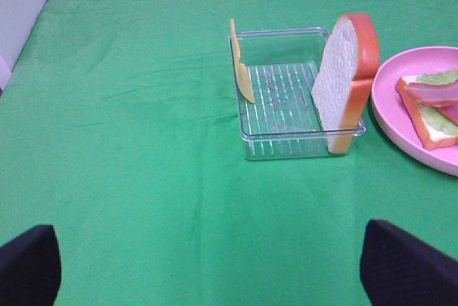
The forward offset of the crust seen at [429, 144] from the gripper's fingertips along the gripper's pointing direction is 12in.
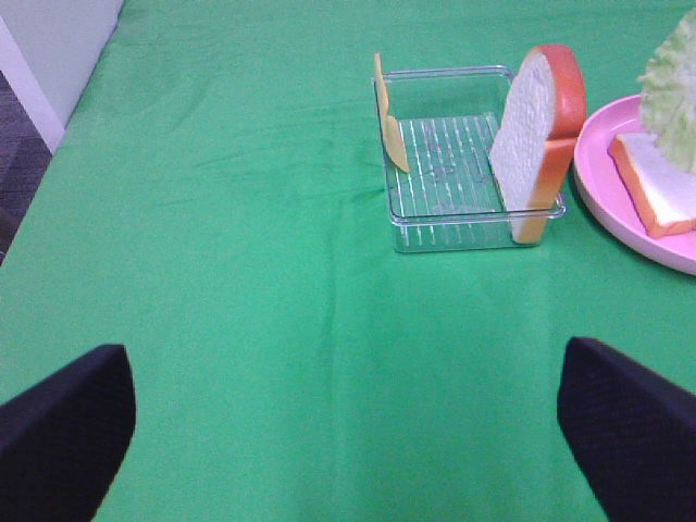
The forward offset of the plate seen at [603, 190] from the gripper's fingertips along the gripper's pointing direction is 14in.
